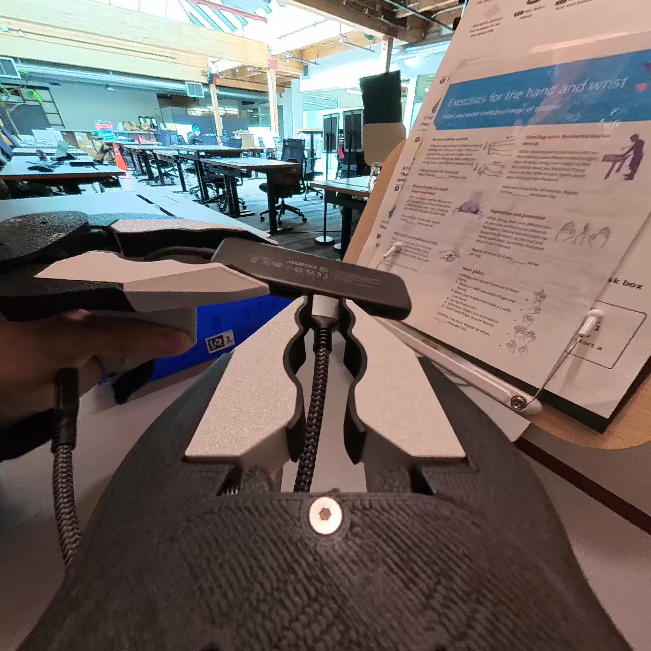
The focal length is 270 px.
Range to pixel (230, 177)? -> 377 cm.
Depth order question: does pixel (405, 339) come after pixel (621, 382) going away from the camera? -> Yes.
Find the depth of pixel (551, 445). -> 31 cm.
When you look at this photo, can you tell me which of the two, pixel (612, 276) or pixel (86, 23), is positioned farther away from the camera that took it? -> Pixel (86, 23).
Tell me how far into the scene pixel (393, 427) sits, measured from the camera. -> 7 cm.
